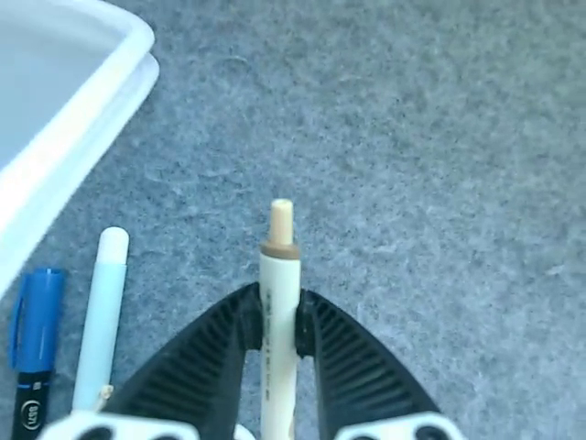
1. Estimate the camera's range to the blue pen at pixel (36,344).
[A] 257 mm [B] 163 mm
B
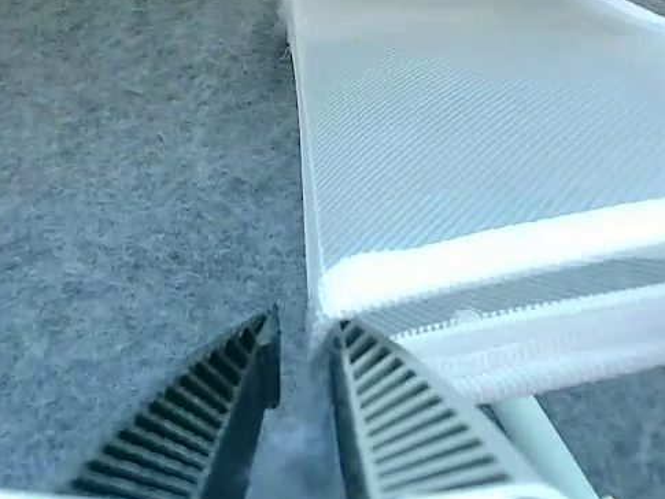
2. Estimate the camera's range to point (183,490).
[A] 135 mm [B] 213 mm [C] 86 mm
C
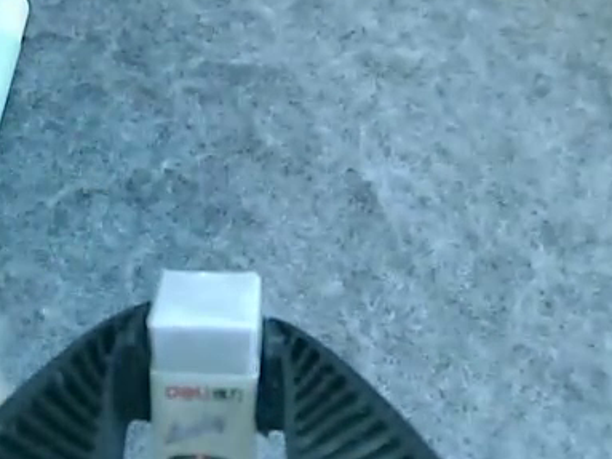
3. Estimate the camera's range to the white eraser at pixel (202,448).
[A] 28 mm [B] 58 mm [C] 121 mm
C
